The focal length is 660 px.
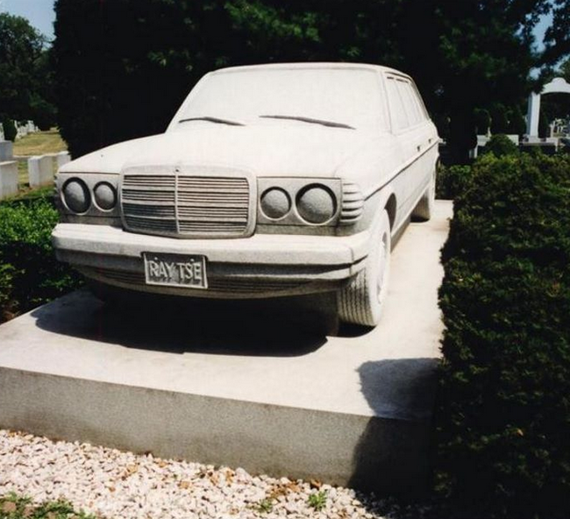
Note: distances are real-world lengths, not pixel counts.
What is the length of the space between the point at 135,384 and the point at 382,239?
1864mm

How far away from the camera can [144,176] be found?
3.64 metres

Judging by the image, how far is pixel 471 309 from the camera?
8.49ft

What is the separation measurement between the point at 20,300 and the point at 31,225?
708 mm

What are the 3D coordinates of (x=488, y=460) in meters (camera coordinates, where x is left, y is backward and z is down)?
(-0.77, -2.46, 0.76)

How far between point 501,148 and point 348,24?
5.32 meters

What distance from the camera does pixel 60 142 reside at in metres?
37.5

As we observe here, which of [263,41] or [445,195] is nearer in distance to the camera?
[263,41]

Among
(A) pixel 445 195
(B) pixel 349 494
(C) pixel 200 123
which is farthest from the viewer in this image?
(A) pixel 445 195

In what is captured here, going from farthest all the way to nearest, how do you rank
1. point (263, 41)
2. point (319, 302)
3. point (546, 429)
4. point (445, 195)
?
1. point (445, 195)
2. point (263, 41)
3. point (319, 302)
4. point (546, 429)

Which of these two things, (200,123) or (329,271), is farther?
(200,123)

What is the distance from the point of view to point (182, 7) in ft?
31.4

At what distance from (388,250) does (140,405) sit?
79.6 inches

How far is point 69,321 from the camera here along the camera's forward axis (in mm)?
4469

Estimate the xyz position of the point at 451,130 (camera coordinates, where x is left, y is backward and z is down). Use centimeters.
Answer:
(-361, -1428, -281)

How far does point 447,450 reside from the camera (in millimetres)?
2555

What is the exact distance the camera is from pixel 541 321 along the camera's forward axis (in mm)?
2439

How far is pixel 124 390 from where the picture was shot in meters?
3.40

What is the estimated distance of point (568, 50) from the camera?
574 inches

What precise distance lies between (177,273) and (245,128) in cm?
131

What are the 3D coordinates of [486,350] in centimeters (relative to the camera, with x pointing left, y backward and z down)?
(-77, -251, 35)

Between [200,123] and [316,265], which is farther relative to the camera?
[200,123]

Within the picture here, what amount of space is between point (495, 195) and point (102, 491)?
228 centimetres
